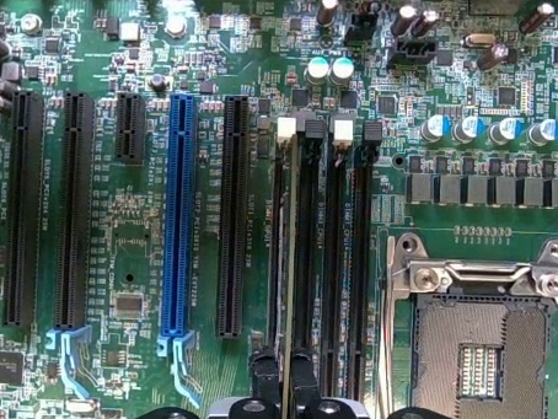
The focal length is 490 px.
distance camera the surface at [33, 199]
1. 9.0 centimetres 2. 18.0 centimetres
2
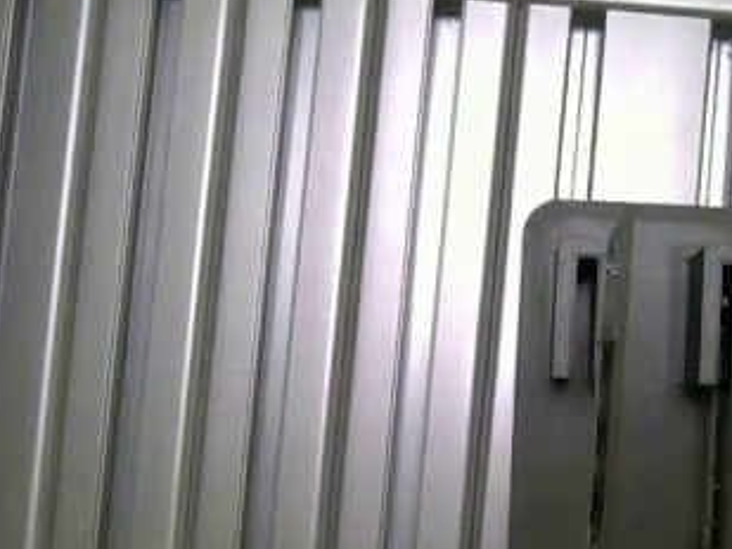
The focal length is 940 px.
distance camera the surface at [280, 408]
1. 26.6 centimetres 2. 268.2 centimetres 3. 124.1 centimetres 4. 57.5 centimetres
1
